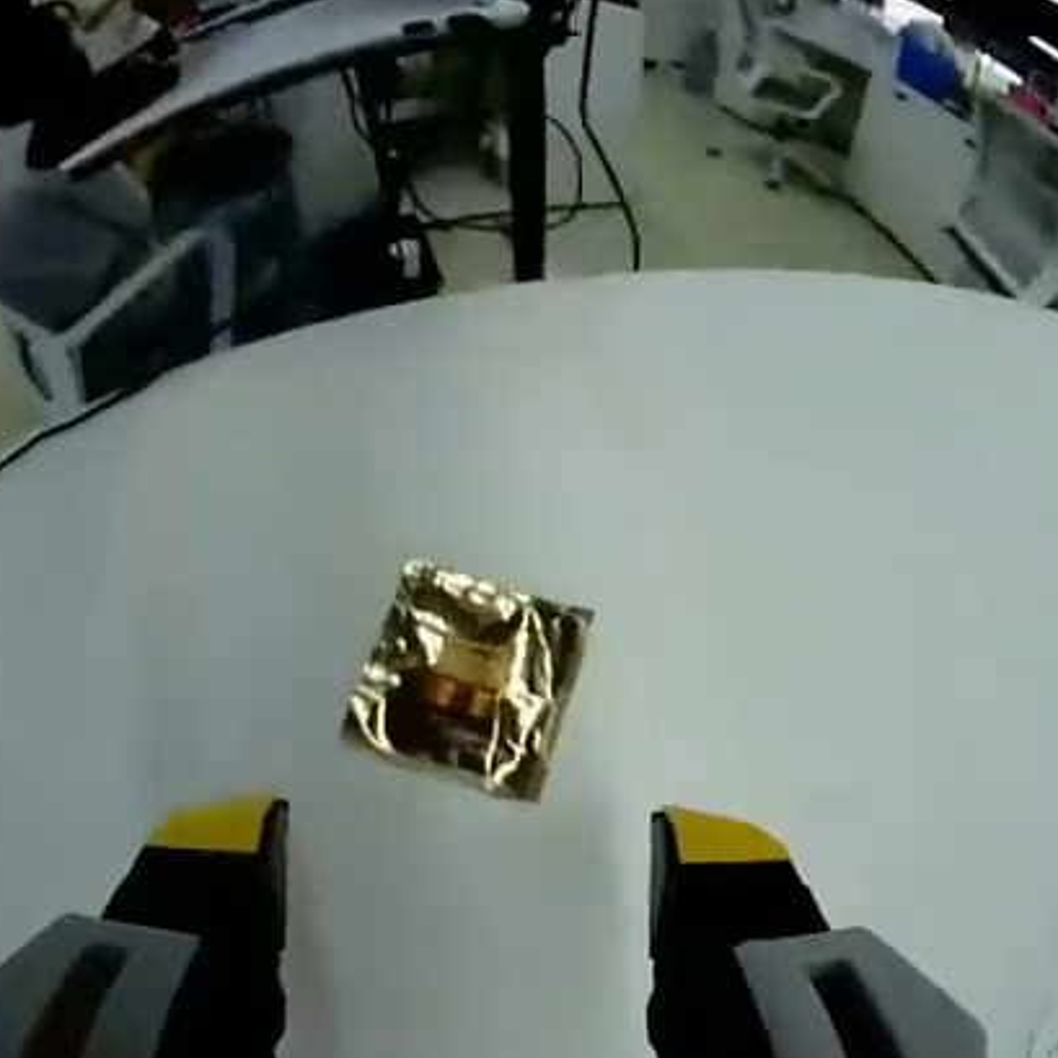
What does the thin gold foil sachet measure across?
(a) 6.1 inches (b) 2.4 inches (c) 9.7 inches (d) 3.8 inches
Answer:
(b) 2.4 inches
